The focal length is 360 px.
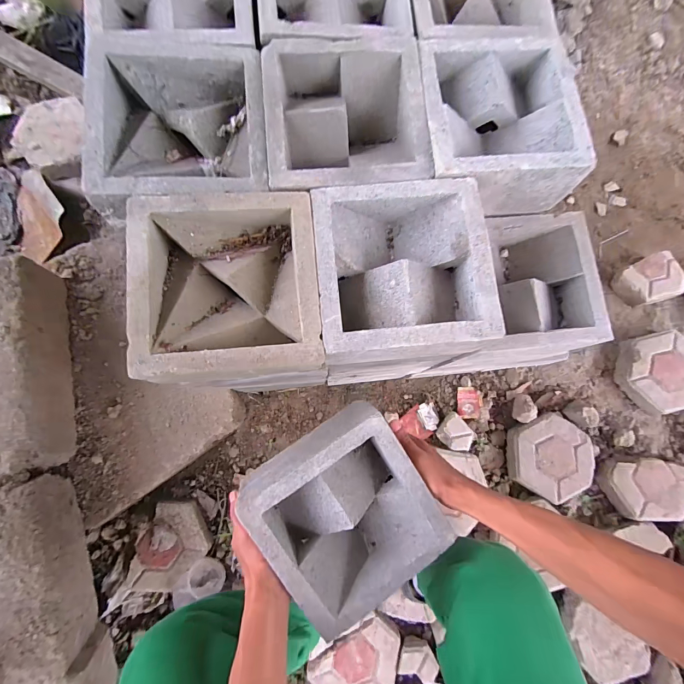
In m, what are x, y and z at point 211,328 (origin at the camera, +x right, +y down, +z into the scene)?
(-0.146, -0.015, 0.405)

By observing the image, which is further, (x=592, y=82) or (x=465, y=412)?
(x=592, y=82)

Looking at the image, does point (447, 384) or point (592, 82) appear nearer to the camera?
point (447, 384)

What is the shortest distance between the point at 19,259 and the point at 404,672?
47.66 inches

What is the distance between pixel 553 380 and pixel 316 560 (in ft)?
2.664

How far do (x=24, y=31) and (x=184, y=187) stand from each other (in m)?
1.128

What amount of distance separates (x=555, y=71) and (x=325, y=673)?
3.792 feet

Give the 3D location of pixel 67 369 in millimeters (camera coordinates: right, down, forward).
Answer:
(-587, 58, 776)

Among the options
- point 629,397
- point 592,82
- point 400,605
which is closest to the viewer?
point 400,605

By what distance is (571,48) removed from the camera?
3.556ft

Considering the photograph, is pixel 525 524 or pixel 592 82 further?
pixel 592 82

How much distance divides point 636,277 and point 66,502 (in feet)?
4.746

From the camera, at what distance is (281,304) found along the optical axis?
42.4cm

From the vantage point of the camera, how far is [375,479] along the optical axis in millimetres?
477

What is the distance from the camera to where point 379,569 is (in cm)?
45.6

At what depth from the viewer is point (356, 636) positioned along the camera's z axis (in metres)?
0.823

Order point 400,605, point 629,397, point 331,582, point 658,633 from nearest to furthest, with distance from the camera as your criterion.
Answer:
point 658,633 → point 331,582 → point 400,605 → point 629,397

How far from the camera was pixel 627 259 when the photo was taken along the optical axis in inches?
40.31

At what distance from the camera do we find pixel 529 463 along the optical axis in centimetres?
89.8

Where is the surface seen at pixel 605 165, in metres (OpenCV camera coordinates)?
(0.779, -0.521, 1.073)

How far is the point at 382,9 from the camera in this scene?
51.3cm

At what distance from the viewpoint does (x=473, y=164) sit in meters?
0.428

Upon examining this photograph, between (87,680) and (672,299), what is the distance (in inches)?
62.94
